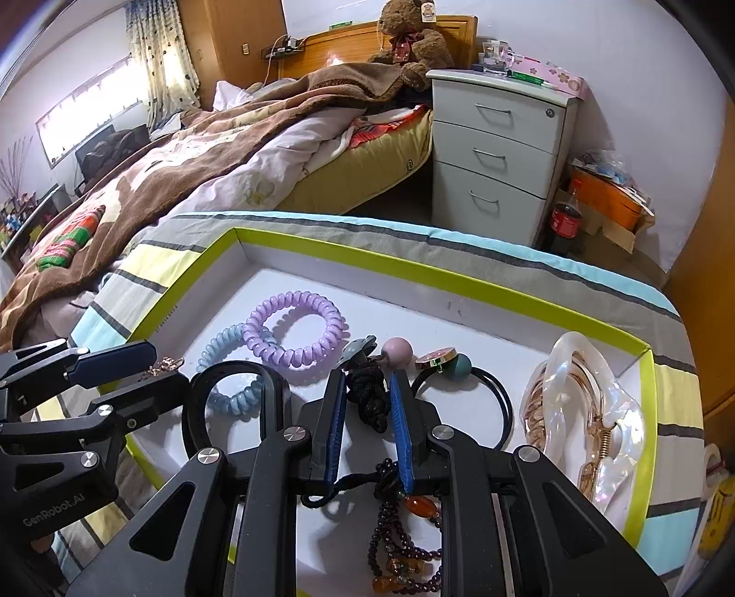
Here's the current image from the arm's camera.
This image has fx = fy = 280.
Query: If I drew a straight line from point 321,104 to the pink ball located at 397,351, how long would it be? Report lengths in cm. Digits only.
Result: 72.7
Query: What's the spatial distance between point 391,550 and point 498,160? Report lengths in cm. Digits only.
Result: 85.2
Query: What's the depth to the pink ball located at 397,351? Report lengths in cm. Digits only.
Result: 12.8
